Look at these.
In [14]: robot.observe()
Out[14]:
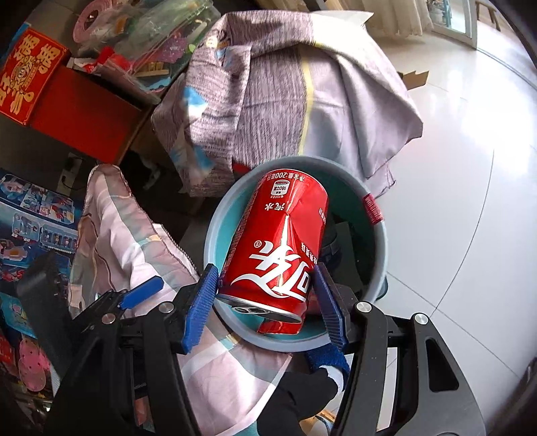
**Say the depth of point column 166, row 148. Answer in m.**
0.354m

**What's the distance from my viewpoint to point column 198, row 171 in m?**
0.286m

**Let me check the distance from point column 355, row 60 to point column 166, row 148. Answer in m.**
0.377m

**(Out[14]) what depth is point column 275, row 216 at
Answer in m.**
0.116m

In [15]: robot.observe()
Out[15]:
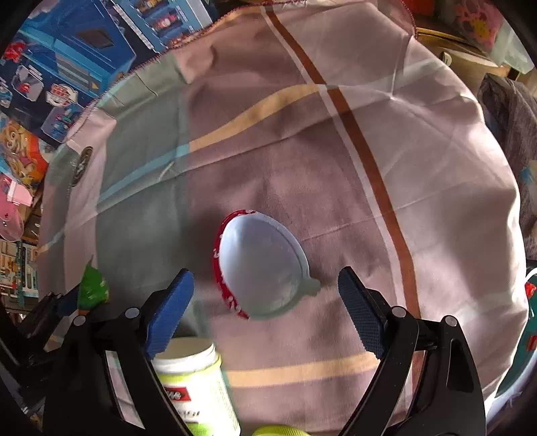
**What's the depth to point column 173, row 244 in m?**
0.161m

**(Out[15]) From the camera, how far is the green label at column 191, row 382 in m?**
0.086m

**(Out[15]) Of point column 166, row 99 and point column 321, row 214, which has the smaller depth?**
point column 321, row 214

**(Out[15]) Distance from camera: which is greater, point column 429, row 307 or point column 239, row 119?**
point column 239, row 119

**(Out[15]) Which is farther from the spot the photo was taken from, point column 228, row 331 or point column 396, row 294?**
point column 228, row 331

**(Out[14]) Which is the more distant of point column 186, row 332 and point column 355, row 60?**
point column 355, row 60

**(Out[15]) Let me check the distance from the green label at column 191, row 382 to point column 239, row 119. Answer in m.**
0.205m

